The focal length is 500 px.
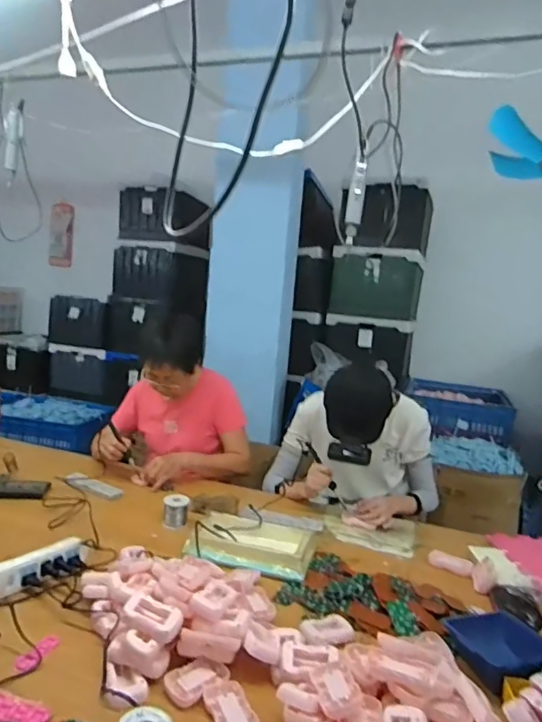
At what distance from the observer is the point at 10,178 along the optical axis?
135.1cm

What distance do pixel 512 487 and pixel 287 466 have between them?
1.385 metres

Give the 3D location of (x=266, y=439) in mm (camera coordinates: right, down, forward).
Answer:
(-28, 444, 2813)

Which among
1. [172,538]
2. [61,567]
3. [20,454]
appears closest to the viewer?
[61,567]

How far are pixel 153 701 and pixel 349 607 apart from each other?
0.403 m

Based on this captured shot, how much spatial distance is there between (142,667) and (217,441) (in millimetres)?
888

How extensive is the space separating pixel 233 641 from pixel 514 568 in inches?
27.23

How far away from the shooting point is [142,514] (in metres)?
1.304

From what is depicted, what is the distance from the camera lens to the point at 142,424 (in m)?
1.581

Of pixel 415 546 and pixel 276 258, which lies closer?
pixel 415 546

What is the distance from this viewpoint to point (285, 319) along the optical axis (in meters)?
2.889

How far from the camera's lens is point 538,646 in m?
0.792

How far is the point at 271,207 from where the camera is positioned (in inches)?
108.50

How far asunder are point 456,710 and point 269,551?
469 millimetres

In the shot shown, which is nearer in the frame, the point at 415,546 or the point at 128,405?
the point at 415,546

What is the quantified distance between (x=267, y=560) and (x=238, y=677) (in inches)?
12.33

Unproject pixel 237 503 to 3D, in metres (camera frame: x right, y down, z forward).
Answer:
(-0.087, 0.359, 1.257)

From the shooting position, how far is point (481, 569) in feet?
3.561

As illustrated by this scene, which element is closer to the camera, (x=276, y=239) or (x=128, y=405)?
(x=128, y=405)

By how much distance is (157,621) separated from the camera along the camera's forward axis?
0.725m

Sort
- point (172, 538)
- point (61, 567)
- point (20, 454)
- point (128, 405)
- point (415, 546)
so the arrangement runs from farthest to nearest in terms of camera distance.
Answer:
point (128, 405)
point (20, 454)
point (415, 546)
point (172, 538)
point (61, 567)

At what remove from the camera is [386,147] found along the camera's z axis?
1.083 m

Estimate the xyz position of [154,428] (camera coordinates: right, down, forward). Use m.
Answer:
(-0.367, 0.211, 1.550)
